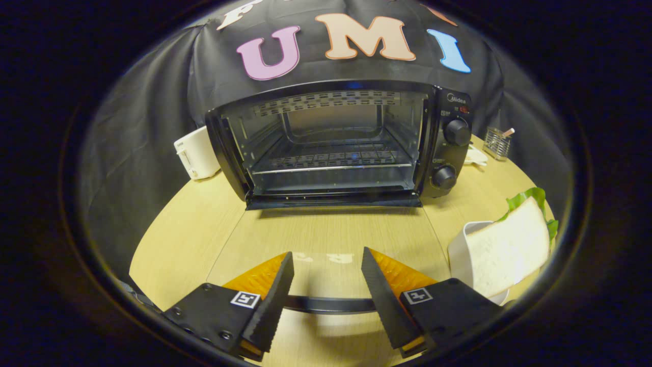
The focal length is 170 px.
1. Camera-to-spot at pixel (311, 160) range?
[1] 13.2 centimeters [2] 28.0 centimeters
[2] 28.0 centimeters
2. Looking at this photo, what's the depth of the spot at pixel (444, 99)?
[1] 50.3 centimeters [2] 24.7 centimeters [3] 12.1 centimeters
[3] 12.1 centimeters
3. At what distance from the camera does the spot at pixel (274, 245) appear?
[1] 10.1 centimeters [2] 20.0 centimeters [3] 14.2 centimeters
[2] 20.0 centimeters
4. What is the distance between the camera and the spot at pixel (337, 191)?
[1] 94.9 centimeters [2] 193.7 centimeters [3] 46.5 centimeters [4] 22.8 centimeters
[4] 22.8 centimeters
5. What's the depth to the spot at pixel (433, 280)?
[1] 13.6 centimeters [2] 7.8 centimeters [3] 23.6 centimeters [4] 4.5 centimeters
[2] 7.8 centimeters
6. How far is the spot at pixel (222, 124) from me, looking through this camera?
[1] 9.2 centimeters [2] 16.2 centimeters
[2] 16.2 centimeters
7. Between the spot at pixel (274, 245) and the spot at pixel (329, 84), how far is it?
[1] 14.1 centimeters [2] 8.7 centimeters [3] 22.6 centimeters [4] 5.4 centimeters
[3] 22.6 centimeters
